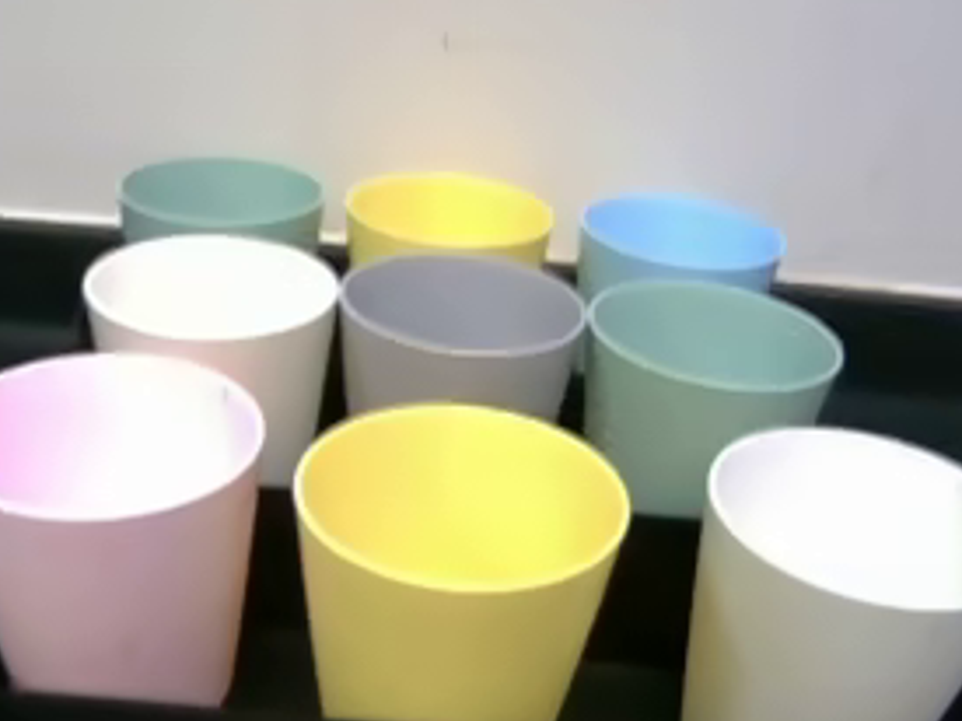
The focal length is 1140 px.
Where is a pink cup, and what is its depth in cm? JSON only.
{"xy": [92, 523], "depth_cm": 24.0}
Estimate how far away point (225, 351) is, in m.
0.32
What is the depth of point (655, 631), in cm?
34.0
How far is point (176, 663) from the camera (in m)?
0.28
